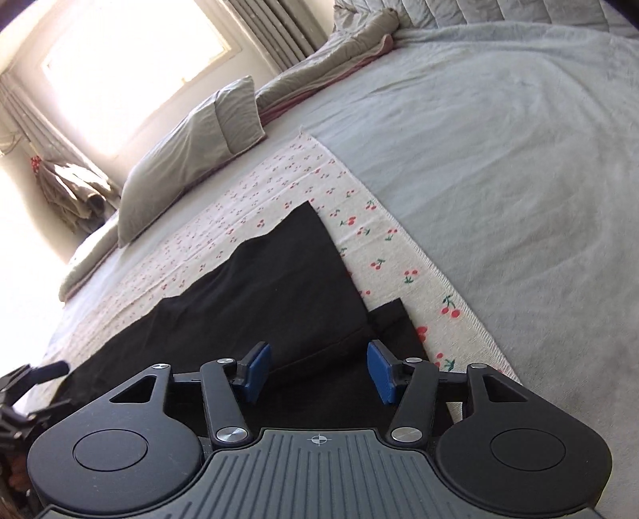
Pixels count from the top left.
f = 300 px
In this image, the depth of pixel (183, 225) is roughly 62.6 centimeters.
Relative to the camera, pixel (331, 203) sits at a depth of 33.6 centimeters.
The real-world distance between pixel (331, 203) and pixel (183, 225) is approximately 43.8 centimeters.
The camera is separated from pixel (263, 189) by 47.8 centimeters.
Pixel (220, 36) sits 170.8 centimeters from the camera.
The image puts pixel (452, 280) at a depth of 19.0 centimeters.
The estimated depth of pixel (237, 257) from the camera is 35.4 centimeters.
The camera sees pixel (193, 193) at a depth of 77.4 centimeters.
